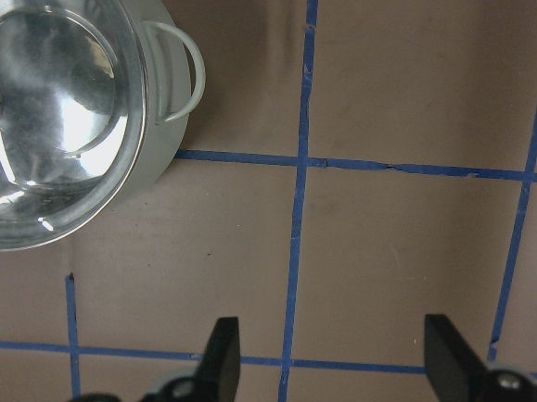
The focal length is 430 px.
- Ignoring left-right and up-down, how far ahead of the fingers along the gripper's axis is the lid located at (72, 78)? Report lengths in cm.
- 21.7 cm
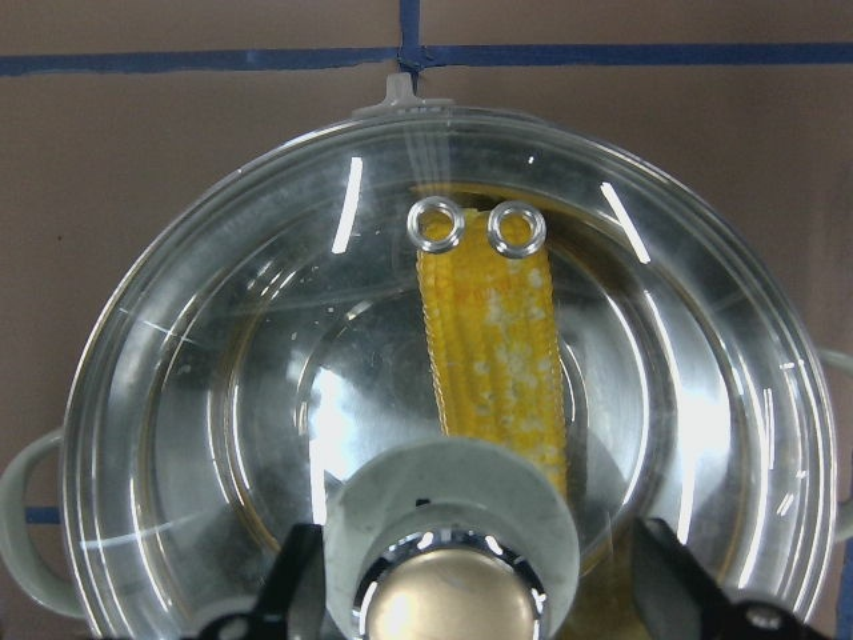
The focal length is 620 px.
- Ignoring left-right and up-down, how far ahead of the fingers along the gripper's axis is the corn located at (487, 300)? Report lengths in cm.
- 7.4 cm
